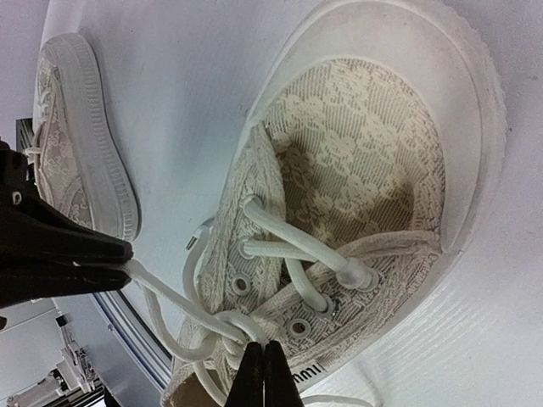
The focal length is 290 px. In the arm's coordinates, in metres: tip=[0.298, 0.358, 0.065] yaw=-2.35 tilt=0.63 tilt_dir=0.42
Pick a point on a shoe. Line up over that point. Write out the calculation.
Shoe: at (362, 180)
Where the gripper would land: (285, 336)
Offset right in the picture ≈ 0.017 m
Offset up in the picture ≈ 0.057 m
Picture right, in the arm's axes = (cos(yaw), sin(yaw)) = (cos(-2.35), sin(-2.35)) = (-0.703, -0.711)
Picture up, in the arm's axes = (-sin(yaw), cos(yaw)) = (0.711, -0.703)
Move = offset right * picture right + offset up * picture up = 0.017 * (-0.703, -0.711) + 0.057 * (0.711, -0.703) = (0.029, -0.052) m
Goal = tip + move = (0.298, 0.358) + (0.029, -0.052) = (0.327, 0.306) m
Length of the move = sqrt(0.029^2 + (-0.052)^2) = 0.060 m
Lined up already (within 0.02 m)? 0.060 >= 0.02, so no
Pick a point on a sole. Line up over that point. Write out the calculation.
Sole: at (104, 177)
Where the gripper would land: (285, 336)
Offset right in the picture ≈ -0.199 m
Offset up in the picture ≈ 0.041 m
Picture right, in the arm's axes = (cos(yaw), sin(yaw)) = (cos(-2.35), sin(-2.35)) = (-0.703, -0.711)
Picture up, in the arm's axes = (-sin(yaw), cos(yaw)) = (0.711, -0.703)
Move = offset right * picture right + offset up * picture up = -0.199 * (-0.703, -0.711) + 0.041 * (0.711, -0.703) = (0.169, 0.113) m
Goal = tip + move = (0.298, 0.358) + (0.169, 0.113) = (0.467, 0.471) m
Length of the move = sqrt(0.169^2 + 0.113^2) = 0.203 m
Lined up already (within 0.02 m)? 0.203 >= 0.02, so no
